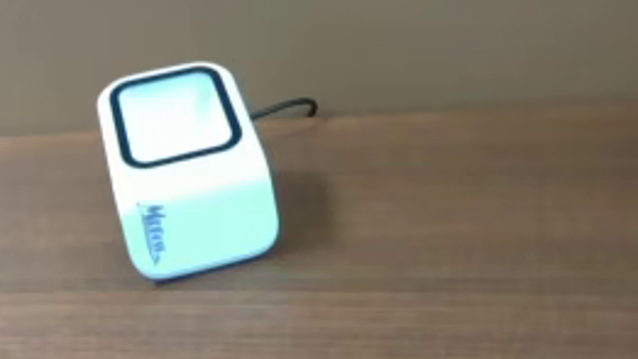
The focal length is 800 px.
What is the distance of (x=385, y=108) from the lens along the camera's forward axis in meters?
0.64

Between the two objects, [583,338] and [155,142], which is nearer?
[583,338]

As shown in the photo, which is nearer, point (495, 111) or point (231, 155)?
point (231, 155)

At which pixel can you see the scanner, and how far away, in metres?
[187, 172], 0.449 metres

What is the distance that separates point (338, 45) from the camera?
2.020 feet

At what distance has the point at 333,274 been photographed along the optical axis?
1.480 feet

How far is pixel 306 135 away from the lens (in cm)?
61.8

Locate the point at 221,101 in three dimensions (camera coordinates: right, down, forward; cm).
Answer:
(-6.1, -4.9, 49.2)

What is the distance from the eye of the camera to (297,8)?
605mm

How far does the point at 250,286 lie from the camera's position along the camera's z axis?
0.45m

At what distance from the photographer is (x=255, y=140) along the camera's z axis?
18.55 inches

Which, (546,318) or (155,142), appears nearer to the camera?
(546,318)

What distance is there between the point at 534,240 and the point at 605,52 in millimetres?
209

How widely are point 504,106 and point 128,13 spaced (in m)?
0.31

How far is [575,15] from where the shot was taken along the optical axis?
584mm

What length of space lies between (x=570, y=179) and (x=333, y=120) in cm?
19.9

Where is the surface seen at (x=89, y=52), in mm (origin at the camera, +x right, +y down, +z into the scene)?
(-191, -106, 645)

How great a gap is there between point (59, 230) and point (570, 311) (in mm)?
327
